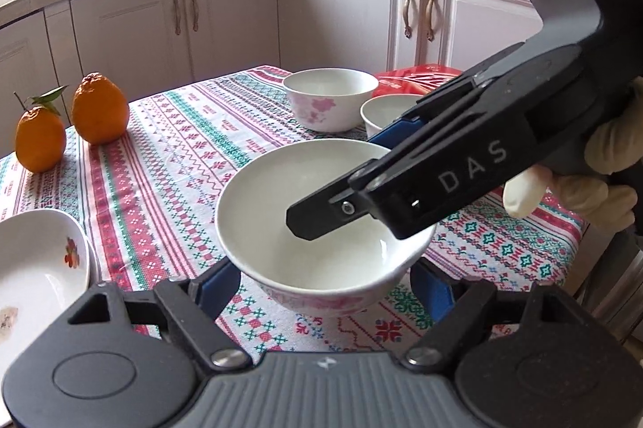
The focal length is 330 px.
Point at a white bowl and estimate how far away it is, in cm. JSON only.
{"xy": [326, 99], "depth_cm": 32.4}
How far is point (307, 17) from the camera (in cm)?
106.0
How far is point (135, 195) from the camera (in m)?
0.276
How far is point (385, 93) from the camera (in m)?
0.510
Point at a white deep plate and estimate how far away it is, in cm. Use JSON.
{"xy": [49, 241], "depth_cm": 17.8}
